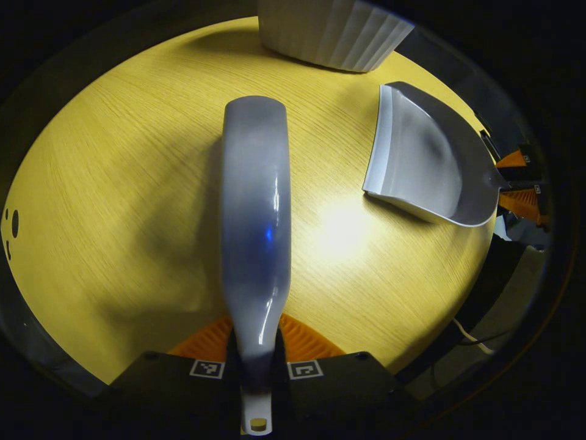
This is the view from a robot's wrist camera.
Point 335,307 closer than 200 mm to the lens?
yes
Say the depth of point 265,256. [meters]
0.091 m
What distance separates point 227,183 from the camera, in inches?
3.6 in
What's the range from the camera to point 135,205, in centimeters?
12.6 cm
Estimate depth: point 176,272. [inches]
5.2 in
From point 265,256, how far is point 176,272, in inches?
3.8 in
